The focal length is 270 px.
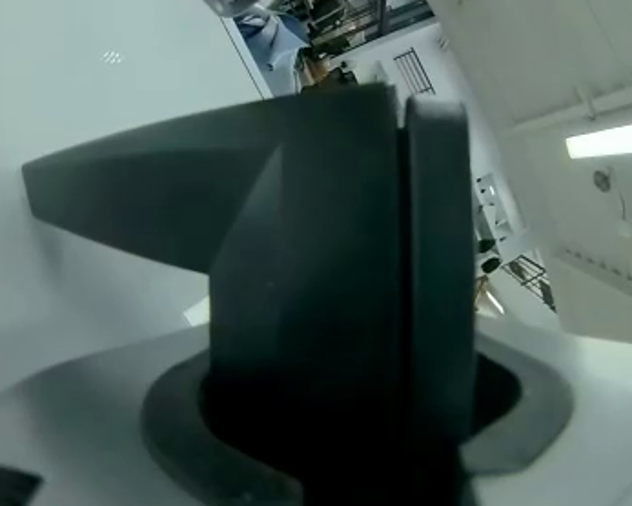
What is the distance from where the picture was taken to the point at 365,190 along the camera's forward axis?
2.28 inches

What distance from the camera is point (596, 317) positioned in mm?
2749

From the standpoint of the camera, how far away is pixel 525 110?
8.063 feet

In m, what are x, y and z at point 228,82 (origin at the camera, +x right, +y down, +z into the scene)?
(-0.092, -0.162, 0.234)

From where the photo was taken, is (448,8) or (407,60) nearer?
(448,8)

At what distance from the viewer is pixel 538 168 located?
9.155 feet

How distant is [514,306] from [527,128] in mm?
4590

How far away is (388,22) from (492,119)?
4.20 meters

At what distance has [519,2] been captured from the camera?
4.885ft

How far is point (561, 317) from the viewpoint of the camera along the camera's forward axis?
381.1 centimetres

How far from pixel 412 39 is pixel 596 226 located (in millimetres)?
6462

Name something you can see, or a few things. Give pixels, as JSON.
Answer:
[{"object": "black handset", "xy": [359, 313]}]

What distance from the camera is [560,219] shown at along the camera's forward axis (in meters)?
2.81

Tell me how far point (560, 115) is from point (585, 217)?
50.44 inches

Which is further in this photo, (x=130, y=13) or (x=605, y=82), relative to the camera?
(x=605, y=82)

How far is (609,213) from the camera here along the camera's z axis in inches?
73.75

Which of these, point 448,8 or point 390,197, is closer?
point 390,197

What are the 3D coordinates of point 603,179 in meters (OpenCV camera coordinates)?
(2.324, -0.441, 1.487)
